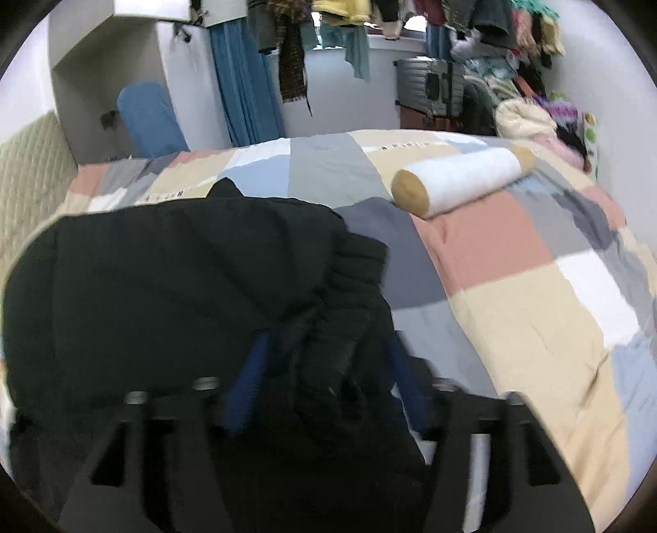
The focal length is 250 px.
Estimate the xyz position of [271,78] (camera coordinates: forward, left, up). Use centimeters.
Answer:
(145.6, 40.0, 143.5)

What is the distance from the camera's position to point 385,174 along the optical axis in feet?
1.407

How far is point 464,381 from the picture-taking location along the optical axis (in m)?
0.175

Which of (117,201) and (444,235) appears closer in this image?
(444,235)

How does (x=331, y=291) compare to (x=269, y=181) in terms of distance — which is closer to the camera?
(x=331, y=291)

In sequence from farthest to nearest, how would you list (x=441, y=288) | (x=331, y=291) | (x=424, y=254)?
(x=424, y=254), (x=441, y=288), (x=331, y=291)

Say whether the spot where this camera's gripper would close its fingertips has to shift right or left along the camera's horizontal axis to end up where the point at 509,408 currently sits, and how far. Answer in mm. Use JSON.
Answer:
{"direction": "right", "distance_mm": 57}

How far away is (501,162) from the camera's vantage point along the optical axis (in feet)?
1.151

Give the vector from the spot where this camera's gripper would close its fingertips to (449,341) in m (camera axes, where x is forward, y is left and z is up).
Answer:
(0.075, -0.113, -0.028)

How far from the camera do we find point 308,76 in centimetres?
153.0

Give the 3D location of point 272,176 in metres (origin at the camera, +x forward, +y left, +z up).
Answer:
(0.464, 0.102, 0.184)

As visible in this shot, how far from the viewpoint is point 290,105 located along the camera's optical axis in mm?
1698

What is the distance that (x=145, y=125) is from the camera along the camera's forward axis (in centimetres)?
69.6

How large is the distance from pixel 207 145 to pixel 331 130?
103.6 cm

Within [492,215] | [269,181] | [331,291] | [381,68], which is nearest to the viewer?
[331,291]

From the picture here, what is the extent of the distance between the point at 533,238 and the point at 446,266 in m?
0.186

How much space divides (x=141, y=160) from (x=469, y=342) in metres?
1.039

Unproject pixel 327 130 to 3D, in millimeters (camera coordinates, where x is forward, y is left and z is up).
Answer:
(1894, -21, 1181)

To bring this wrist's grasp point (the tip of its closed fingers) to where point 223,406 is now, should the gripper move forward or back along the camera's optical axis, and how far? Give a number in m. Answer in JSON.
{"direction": "back", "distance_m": 0.064}

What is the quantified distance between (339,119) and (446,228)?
193.7cm

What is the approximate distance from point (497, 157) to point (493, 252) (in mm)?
228

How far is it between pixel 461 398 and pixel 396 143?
61.1cm

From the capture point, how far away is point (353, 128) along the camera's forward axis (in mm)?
1895

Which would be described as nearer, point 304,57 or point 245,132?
point 304,57

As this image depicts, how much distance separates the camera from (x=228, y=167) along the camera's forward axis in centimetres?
54.3

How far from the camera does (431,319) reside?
224mm

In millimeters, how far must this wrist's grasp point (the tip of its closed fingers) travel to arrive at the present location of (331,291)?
27
